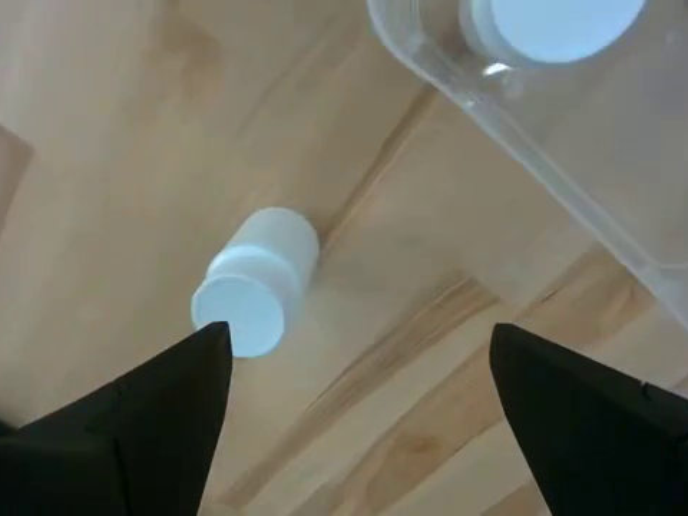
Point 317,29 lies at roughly 19 centimetres from the camera.
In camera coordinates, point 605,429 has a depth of 7 centimetres.
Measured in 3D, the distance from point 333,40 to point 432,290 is 12 centimetres.
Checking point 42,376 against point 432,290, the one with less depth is point 432,290.
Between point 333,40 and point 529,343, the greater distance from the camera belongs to point 333,40.
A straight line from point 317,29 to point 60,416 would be 18 centimetres long.
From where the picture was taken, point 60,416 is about 6 centimetres away.
